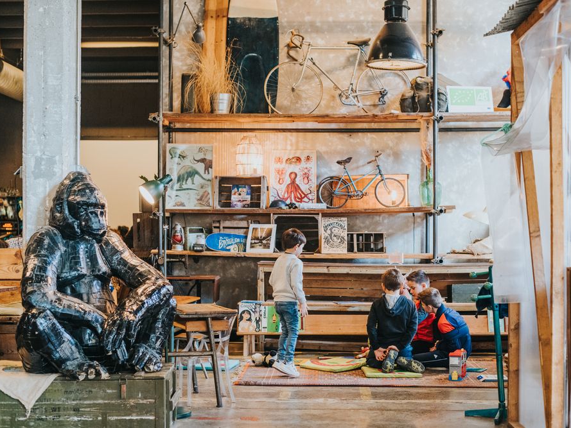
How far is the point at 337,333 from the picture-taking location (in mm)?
6837

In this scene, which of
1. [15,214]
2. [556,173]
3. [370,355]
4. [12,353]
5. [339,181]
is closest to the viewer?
[556,173]

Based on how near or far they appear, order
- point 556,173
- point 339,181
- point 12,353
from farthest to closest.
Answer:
point 339,181
point 12,353
point 556,173

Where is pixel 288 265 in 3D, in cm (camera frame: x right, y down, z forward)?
(3, 45, 596)

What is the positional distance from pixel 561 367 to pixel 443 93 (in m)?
4.48

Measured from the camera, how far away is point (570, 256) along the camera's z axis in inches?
131

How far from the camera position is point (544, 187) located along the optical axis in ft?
12.5

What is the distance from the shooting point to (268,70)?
25.0 ft

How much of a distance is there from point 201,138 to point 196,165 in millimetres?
368

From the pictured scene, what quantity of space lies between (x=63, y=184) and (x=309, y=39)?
4492mm

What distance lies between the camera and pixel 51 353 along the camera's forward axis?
3.63 m

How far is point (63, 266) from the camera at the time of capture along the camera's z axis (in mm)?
3863

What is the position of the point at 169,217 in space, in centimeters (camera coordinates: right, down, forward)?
(-130, 4, 766)

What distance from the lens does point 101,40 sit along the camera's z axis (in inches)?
391

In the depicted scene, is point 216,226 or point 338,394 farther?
point 216,226

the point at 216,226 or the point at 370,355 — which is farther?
the point at 216,226

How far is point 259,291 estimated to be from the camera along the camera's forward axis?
7075 mm

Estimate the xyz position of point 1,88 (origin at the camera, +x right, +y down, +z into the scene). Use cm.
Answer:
(-408, -180, 985)

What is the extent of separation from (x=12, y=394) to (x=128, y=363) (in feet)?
2.03

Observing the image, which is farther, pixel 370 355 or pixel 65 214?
pixel 370 355

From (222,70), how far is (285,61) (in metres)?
0.77

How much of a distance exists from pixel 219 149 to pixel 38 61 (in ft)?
11.2

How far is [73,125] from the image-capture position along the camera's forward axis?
4473 mm
